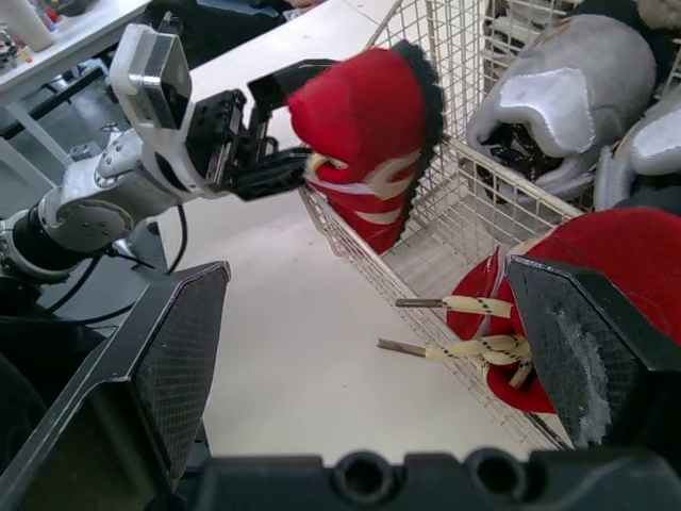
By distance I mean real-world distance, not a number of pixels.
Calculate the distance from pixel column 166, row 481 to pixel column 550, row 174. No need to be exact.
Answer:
Straight line: 192 millimeters.
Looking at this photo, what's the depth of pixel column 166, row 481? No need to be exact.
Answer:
The depth is 66 millimeters.
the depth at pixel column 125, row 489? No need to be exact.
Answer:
I'd say 61 millimeters.
